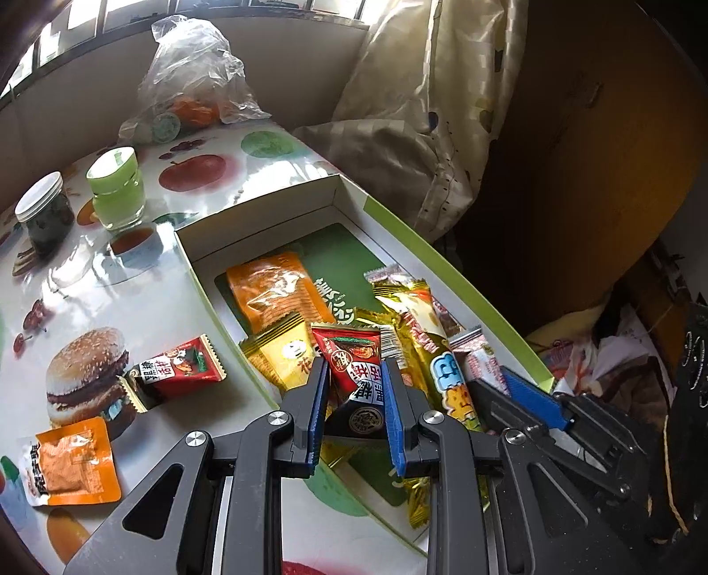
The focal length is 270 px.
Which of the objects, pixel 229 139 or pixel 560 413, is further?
pixel 229 139

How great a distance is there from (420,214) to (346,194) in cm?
34.0

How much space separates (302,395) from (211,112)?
16.43 inches

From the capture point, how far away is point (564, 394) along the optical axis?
118 millimetres

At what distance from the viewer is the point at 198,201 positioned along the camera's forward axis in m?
0.22

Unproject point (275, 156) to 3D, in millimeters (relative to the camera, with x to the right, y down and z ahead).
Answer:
(-93, -172, 292)

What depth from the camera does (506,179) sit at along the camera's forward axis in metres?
0.65

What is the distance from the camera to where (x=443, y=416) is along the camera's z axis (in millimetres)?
78

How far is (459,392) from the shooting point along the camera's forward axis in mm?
122

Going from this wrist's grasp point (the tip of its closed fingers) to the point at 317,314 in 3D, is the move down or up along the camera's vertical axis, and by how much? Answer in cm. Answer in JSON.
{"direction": "up", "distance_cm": 2.4}

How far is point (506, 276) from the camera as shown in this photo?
0.81m

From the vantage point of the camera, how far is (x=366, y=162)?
0.51 m

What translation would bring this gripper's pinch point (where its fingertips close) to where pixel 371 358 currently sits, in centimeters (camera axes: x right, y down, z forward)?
(0.9, -0.8, -1.3)

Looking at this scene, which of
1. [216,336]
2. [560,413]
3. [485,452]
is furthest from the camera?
[216,336]

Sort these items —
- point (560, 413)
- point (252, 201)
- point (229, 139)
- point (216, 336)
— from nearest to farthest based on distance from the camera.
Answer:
1. point (560, 413)
2. point (216, 336)
3. point (252, 201)
4. point (229, 139)

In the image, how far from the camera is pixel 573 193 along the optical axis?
524 millimetres

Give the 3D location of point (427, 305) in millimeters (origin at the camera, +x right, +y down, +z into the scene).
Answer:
(43, 5, 152)

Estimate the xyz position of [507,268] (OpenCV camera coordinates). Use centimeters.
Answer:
(51.7, -9.6, 79.5)

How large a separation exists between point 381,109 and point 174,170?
497mm

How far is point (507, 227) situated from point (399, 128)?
495mm

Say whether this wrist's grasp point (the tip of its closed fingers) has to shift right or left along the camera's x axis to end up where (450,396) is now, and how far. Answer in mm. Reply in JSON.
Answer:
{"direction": "right", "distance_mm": 48}

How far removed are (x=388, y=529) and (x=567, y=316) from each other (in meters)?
0.88

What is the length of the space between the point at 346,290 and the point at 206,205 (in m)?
0.16

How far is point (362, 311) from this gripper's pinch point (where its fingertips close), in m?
0.05

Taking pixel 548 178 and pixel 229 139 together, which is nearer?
pixel 229 139

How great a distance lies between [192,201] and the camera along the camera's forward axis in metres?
0.22
